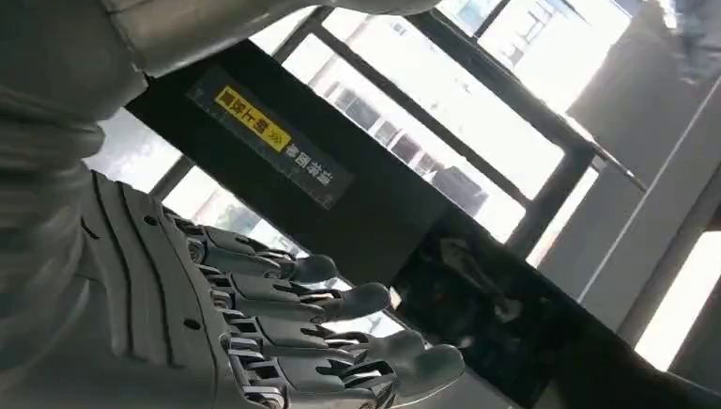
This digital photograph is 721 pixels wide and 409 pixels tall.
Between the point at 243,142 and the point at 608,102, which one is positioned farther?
the point at 608,102

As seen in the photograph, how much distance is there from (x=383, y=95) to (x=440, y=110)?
0.463 metres

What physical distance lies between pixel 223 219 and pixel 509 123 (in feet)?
7.457

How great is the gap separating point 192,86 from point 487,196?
285.5cm

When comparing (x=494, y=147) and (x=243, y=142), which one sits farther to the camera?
(x=494, y=147)

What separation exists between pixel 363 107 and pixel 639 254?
2.257 m

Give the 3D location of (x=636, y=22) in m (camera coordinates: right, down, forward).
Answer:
(2.231, -1.477, 3.215)

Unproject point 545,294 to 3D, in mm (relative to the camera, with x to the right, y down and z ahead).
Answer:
(224, 109, 485)

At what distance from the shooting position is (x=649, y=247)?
2.805 m

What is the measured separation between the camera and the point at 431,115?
3.160 meters

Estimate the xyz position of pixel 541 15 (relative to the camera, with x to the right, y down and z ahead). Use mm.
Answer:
(1469, -1535, 3252)

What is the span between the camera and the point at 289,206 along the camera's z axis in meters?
0.465

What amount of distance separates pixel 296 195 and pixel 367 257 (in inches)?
4.27

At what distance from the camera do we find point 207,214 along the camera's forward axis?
9.463 feet

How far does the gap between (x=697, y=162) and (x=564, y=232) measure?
3.768ft

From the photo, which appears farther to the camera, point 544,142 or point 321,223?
point 544,142

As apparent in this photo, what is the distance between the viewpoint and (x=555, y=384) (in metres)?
0.485

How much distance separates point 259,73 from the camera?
0.468m

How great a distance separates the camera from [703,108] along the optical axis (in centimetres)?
303.8

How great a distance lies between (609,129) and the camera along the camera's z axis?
310.5 centimetres

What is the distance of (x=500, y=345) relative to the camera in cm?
48.0
